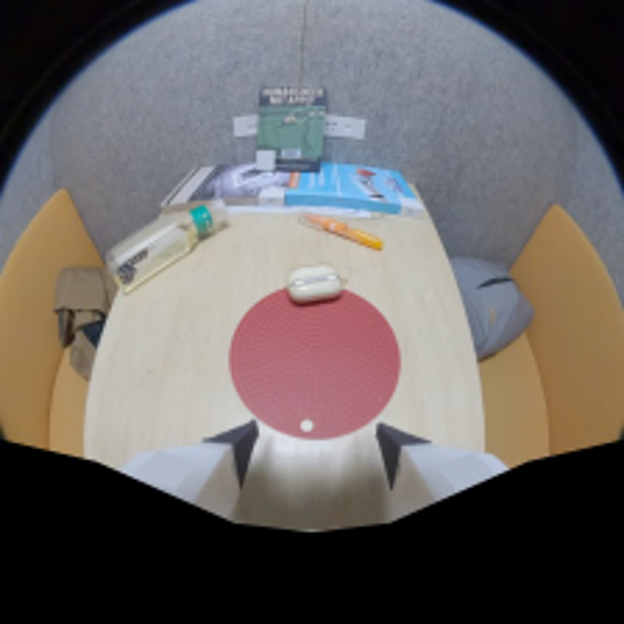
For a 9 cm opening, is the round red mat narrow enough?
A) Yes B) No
B) No
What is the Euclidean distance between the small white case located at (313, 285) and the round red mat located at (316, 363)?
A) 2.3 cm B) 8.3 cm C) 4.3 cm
B) 8.3 cm
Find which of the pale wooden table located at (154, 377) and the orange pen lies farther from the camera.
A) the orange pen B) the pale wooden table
A) the orange pen
